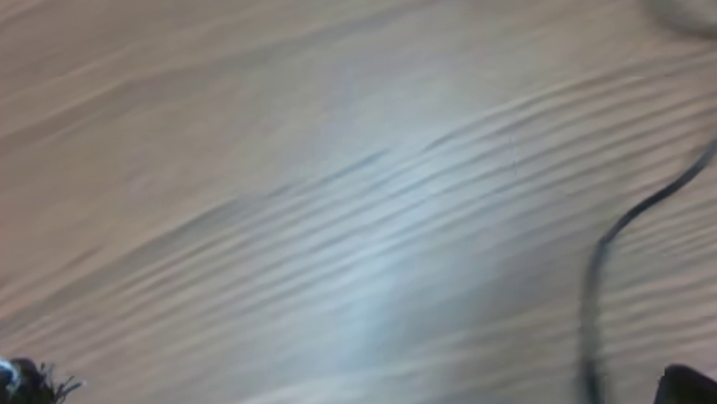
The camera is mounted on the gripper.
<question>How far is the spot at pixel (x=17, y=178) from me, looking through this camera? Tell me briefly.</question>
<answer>Its depth is about 16.1 inches.</answer>
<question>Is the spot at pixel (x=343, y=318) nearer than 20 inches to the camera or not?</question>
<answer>yep</answer>
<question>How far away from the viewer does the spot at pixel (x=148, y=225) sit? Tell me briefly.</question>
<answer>Maybe 15.5 inches.</answer>
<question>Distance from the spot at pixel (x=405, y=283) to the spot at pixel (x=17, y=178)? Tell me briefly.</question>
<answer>The distance is about 10.6 inches.</answer>
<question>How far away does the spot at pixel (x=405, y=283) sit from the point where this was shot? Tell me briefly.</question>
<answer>14.4 inches, roughly.</answer>
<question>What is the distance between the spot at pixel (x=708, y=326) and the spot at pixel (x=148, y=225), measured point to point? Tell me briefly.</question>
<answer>Around 13.4 inches.</answer>
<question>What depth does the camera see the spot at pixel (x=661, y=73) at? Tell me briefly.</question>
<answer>Close to 14.1 inches.</answer>
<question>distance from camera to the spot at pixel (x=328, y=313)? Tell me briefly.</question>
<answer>That's 14.6 inches.</answer>
